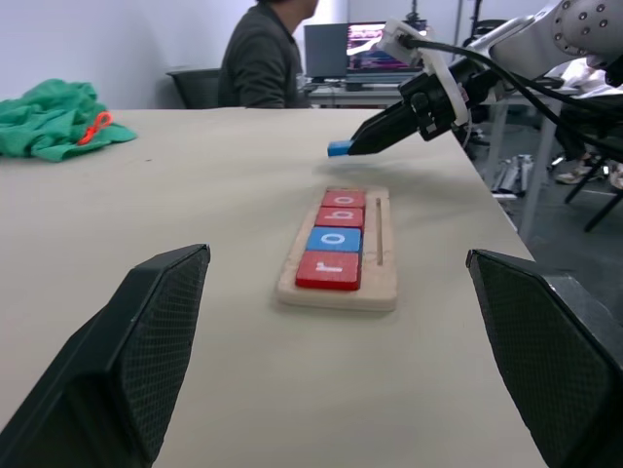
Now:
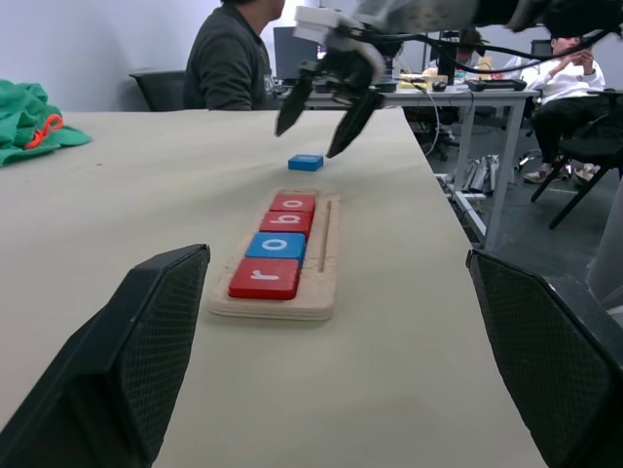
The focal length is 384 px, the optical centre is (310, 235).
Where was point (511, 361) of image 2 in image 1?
on the gripper
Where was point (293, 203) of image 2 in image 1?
[344, 199]
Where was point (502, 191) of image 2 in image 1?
[535, 192]
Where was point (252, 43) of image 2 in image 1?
[286, 42]
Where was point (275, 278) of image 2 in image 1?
[339, 270]
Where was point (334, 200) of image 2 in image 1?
[382, 197]
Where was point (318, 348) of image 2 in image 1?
[386, 338]
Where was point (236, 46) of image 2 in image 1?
[271, 44]
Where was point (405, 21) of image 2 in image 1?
moved
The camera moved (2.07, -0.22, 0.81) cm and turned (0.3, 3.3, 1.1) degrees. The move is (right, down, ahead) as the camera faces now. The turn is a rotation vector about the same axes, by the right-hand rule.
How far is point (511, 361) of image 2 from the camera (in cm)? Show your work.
In image 1: it moves with the camera, so can't triangulate
Estimated depth ≈ 8.1 cm
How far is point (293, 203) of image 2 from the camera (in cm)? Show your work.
In image 1: (344, 199)
Lens distortion: small
Corrected for the turn = (344, 199) rotated by (-0.3, -3.3, -1.1) degrees = (321, 201)
Shift in x = 321 - 293 = 28 px
Pixels from centre = 321 - 310 = 11 px
Depth = (focal length * move right - pixels from centre * move ahead) / shift = (384 * 2.07 - 11 * 0.81) / 28 = (794.88 - 8.91) / 28 = 785.97 / 28 = 28.1 cm
